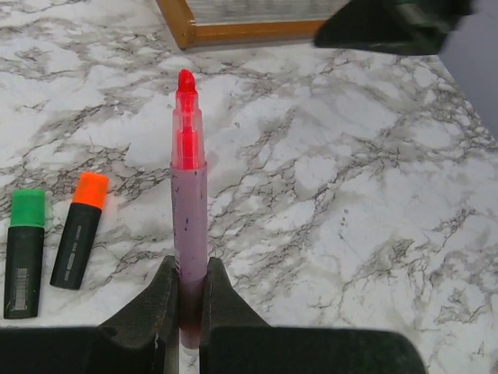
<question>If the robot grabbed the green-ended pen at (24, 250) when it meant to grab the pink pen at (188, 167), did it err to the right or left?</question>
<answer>left</answer>
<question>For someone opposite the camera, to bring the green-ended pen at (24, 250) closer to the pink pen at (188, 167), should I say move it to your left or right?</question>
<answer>left</answer>
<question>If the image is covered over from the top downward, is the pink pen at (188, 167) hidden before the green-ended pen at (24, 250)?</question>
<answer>yes</answer>
